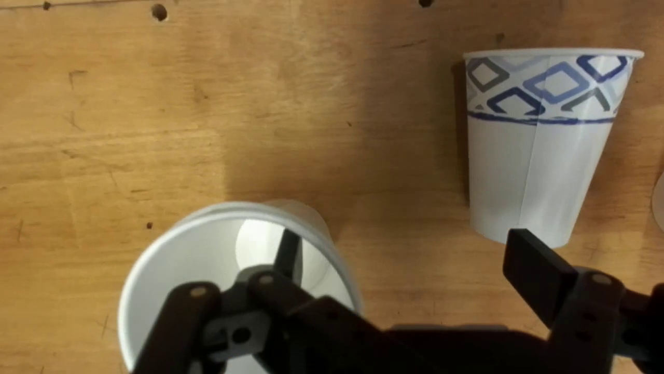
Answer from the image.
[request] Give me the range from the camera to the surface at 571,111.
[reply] About 0.166 metres.
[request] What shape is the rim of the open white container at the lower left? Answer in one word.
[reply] Round
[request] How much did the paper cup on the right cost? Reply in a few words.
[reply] Can't tell from the photo.
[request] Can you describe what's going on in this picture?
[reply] A camera looks down at a worn wooden surface with a patterned paper cup on the right and a plain white open container at the lower left. Dark gripper fingers reach in from the bottom edge, partly covering the white container. A sliver of another pale object shows at the right edge.
